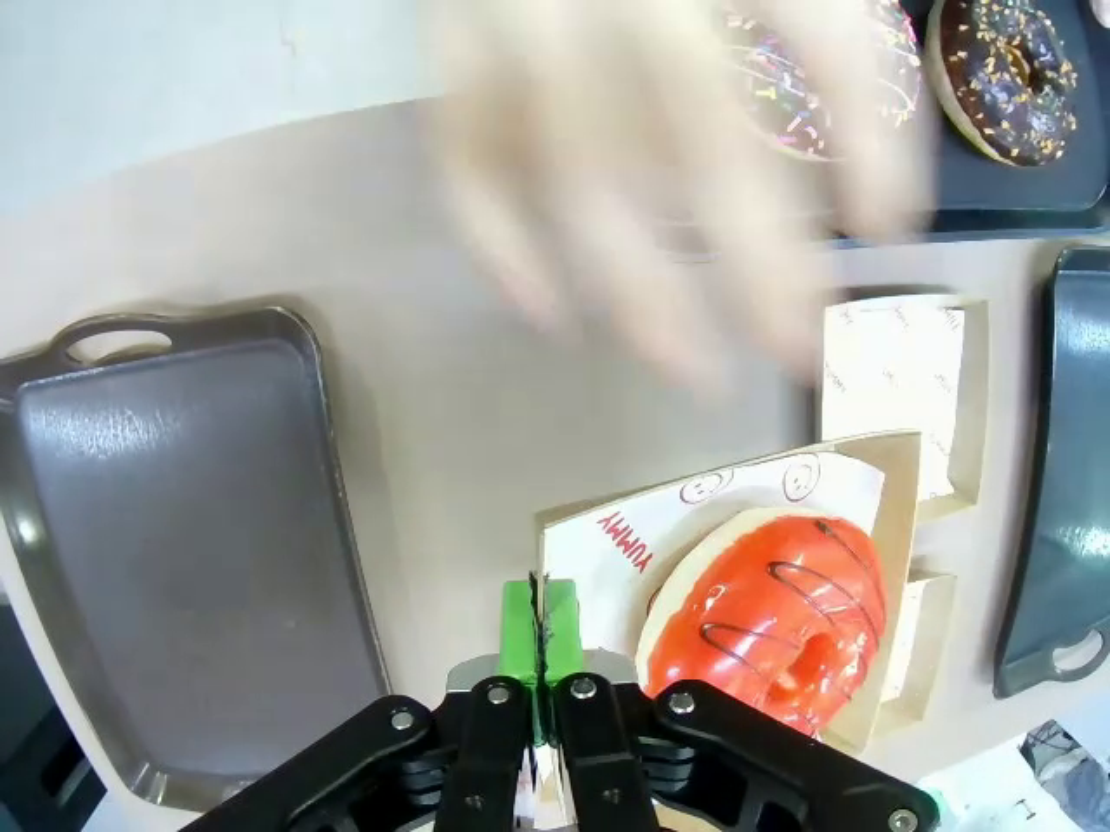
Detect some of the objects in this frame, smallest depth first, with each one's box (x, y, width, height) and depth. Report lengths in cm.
- white cardboard box: [538, 432, 383, 322]; 15.9 cm
- red frosted donut: [637, 508, 249, 227]; 16.4 cm
- gray rectangular tray: [0, 309, 387, 502]; 35.1 cm
- white cardboard box: [817, 293, 172, 229]; 36.4 cm
- dark blue tray: [994, 248, 116, 451]; 43.0 cm

